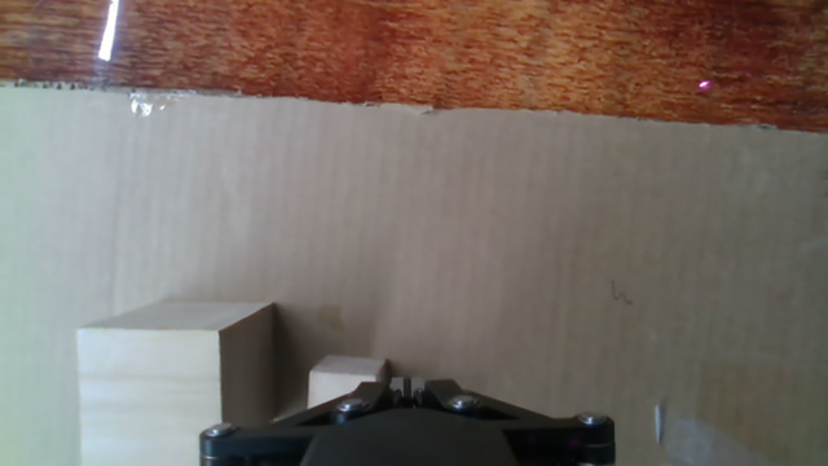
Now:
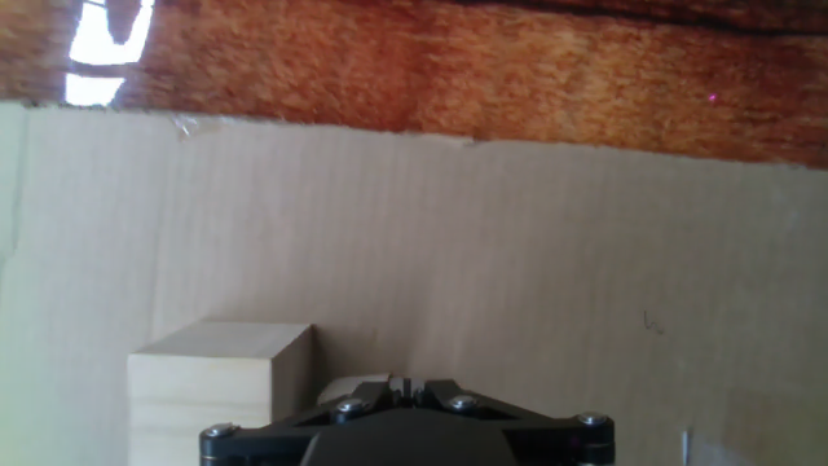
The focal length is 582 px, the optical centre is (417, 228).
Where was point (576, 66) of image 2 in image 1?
[537, 29]
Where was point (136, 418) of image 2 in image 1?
[84, 395]
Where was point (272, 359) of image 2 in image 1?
[221, 331]
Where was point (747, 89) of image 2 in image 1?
[713, 48]
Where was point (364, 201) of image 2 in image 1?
[323, 174]
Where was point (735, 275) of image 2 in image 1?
[705, 240]
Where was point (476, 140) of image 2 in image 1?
[436, 109]
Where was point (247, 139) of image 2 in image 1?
[204, 113]
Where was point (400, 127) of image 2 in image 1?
[359, 97]
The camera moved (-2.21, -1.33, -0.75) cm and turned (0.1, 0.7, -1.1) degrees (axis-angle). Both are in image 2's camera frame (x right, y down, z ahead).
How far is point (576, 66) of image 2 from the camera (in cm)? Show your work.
Same point in image 1: (537, 29)
Lens distortion: small
Corrected for the turn = (537, 29) rotated by (-0.1, -0.7, 1.1) degrees = (533, 33)
Parallax in x = 533 - 576 = -43 px
Pixels from centre = 533 - 417 = 116 px
Depth = (focal length * move right - pixels from centre * move ahead) / parallax = (582 * (-2.21) - 116 * (-0.75)) / (-43) = (-1286.22 - (-87)) / (-43) = -1199.22 / (-43) = 27.9 cm
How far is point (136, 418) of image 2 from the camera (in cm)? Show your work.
Same point in image 1: (84, 395)
Lens distortion: small
Corrected for the turn = (84, 395) rotated by (-0.1, -0.7, 1.1) degrees = (71, 391)
Parallax in x = 71 - 136 = -65 px
Pixels from centre = 71 - 417 = -346 px
Depth = (focal length * move right - pixels from centre * move ahead) / parallax = (582 * (-2.21) - (-346) * (-0.75)) / (-65) = (-1286.22 - 259.5) / (-65) = -1545.72 / (-65) = 23.8 cm
